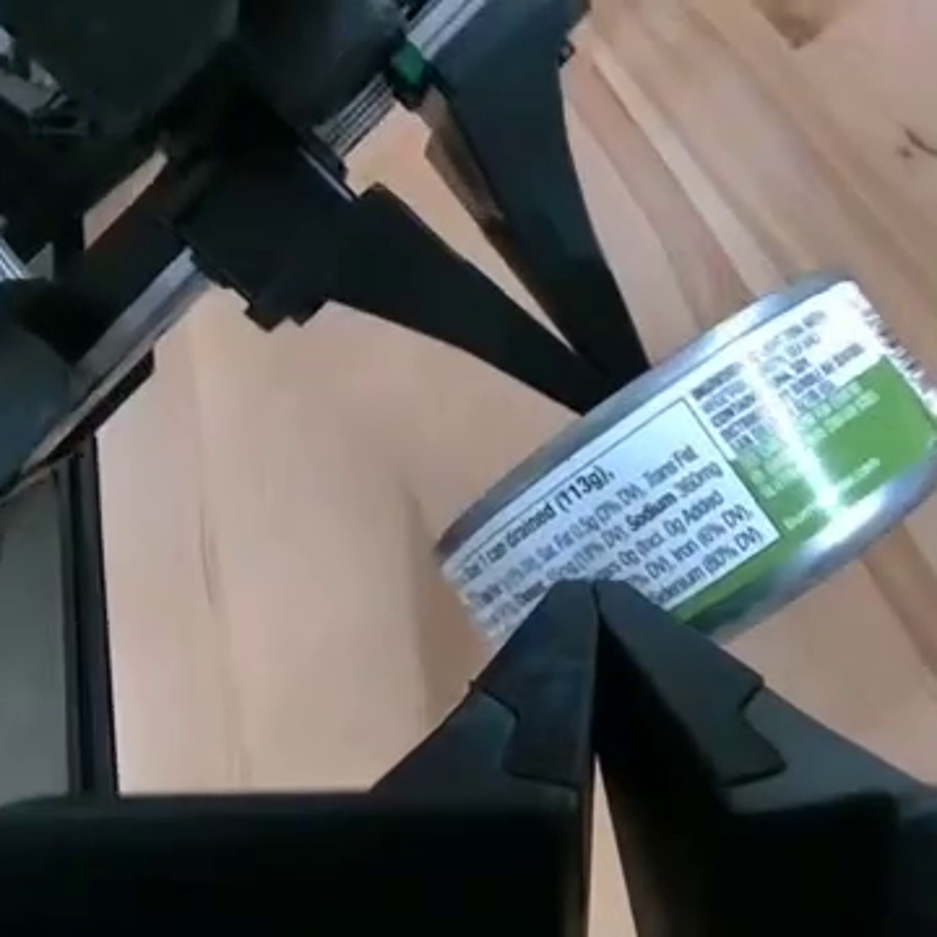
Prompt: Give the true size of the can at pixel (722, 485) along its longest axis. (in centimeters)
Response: 7.3

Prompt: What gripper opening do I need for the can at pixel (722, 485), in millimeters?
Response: 34

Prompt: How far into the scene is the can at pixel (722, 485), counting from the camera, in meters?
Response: 0.107

